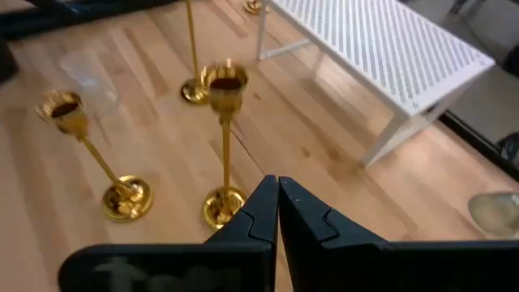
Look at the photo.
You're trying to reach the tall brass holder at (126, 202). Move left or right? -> Looks like left.
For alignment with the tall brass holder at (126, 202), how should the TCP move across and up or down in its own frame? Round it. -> It's 19 cm to the left and 14 cm down.
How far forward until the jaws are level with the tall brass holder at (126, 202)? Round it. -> That'd be 21 cm.
